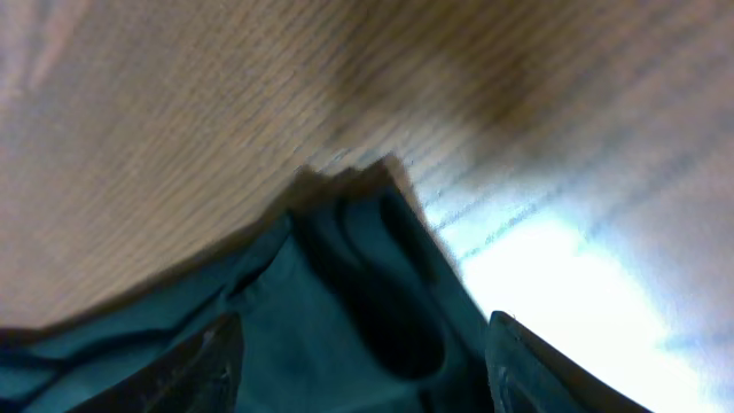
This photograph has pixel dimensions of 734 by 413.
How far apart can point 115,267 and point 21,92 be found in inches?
3.64

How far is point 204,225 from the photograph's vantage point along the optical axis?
0.548 feet

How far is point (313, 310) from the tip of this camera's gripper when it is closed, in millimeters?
62

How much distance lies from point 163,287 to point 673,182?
21.7 centimetres

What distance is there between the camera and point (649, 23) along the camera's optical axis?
0.097m

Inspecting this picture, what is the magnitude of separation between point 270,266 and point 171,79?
3.29 inches

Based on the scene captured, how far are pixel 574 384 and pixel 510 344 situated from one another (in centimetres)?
2.3

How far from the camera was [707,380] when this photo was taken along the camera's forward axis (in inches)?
5.05

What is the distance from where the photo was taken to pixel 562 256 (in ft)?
0.414

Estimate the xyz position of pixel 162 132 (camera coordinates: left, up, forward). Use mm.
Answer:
(84, 30, 155)

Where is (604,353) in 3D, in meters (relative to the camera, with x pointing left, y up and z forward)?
(-0.089, -0.055, 0.135)

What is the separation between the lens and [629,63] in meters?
0.101

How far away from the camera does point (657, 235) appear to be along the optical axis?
115 millimetres

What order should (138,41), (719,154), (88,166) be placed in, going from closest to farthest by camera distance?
(719,154)
(138,41)
(88,166)

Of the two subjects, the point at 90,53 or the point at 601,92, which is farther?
the point at 90,53

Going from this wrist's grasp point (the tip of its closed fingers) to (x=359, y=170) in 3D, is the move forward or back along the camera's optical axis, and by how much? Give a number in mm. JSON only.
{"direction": "forward", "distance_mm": 41}

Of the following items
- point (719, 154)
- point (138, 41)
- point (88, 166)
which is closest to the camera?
point (719, 154)

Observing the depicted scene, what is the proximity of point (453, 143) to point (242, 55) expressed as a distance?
81 millimetres

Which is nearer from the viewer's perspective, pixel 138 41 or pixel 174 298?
pixel 138 41

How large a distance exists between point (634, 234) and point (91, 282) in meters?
0.258

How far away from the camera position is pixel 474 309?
0.143 metres

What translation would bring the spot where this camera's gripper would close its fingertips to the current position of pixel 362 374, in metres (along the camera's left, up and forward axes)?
(0.000, -0.036, 0.060)

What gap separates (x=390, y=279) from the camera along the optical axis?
0.475 ft

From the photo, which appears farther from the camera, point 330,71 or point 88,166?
point 88,166

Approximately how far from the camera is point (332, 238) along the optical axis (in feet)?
0.477

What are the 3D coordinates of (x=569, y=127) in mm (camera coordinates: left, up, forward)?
(-62, 23, 111)

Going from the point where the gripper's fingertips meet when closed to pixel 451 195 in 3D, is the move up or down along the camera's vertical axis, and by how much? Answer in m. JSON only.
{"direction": "up", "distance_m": 0.038}
